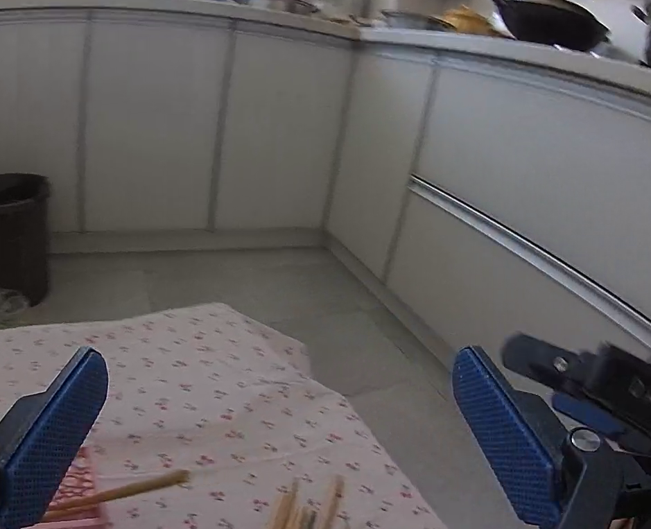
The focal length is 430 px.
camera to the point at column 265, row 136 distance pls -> ~125.8 cm
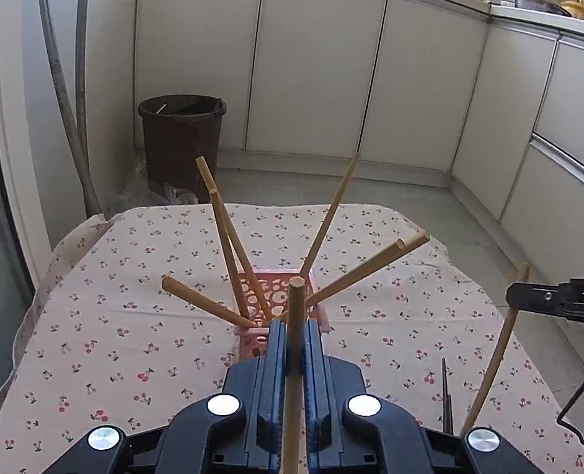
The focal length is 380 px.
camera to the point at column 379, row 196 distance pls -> ~135.6 cm
